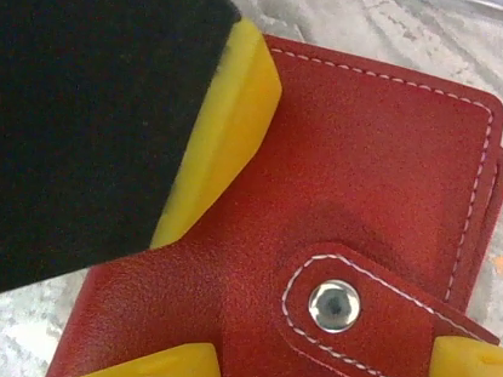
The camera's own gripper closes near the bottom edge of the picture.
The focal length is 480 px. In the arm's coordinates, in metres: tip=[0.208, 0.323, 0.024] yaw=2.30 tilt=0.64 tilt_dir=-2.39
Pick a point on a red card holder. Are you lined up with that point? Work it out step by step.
Red card holder: pixel (372, 187)
Spot straight below the gripper: (324, 361)
Gap right in the picture ~ 0.012 m
Gap up in the picture ~ 0.034 m
Picture right, in the arm's axes = (cos(yaw), sin(yaw)) = (cos(2.30), sin(2.30)) = (-0.666, 0.746)
Picture up, in the arm's axes = (-sin(yaw), cos(yaw)) = (-0.746, -0.666)
Move = gap right * picture right + gap up * picture up = 0.012 * (-0.666, 0.746) + 0.034 * (-0.746, -0.666) = (-0.033, -0.014) m
Target = tip + move = (0.208, 0.323) + (-0.033, -0.014) = (0.175, 0.309) m
Distance to move = sqrt((-0.033)**2 + (-0.014)**2) = 0.036 m
Lined up (within 0.02 m)? 0.036 >= 0.02, so no
